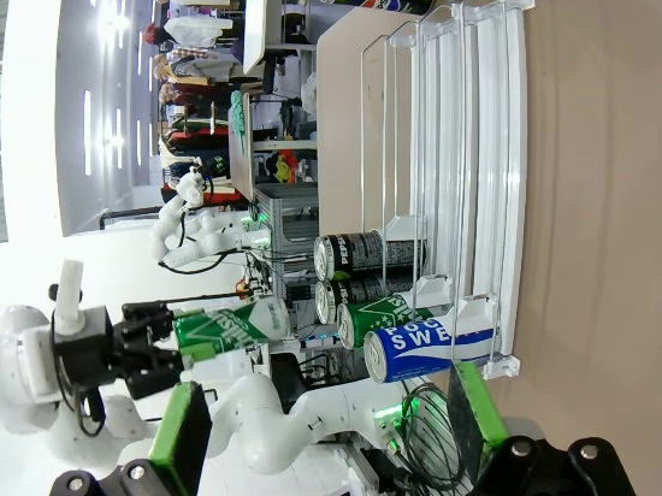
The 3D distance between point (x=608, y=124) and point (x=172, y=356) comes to 460 mm.
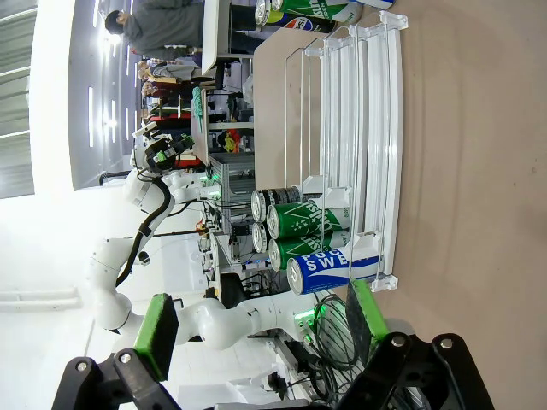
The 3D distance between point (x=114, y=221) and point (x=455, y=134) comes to 4324 mm.
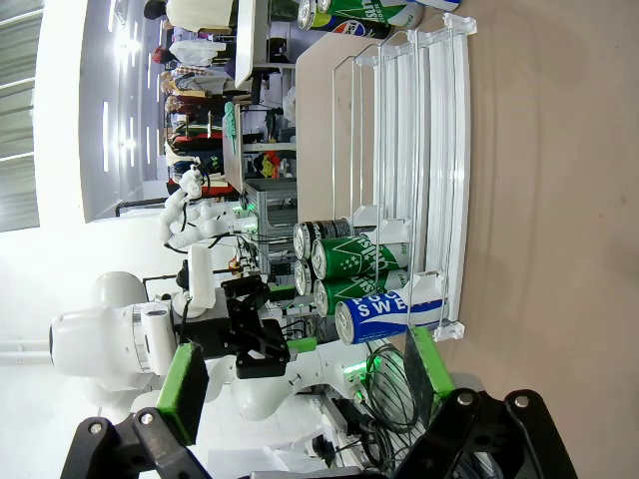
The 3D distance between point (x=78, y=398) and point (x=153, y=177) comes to 4425 mm.
